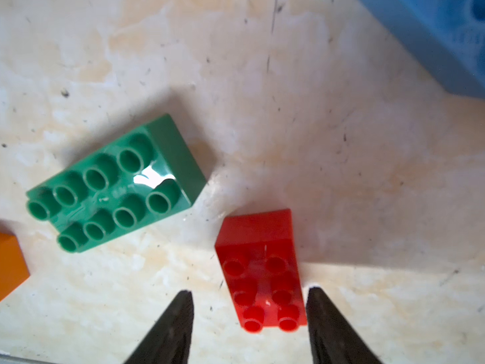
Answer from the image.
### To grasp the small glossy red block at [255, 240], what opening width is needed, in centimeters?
2.9 centimeters

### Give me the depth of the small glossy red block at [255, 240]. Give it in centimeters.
8.6 centimeters

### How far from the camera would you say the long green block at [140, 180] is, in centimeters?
8.1 centimeters

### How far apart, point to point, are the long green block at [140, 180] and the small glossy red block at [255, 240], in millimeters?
48 millimeters

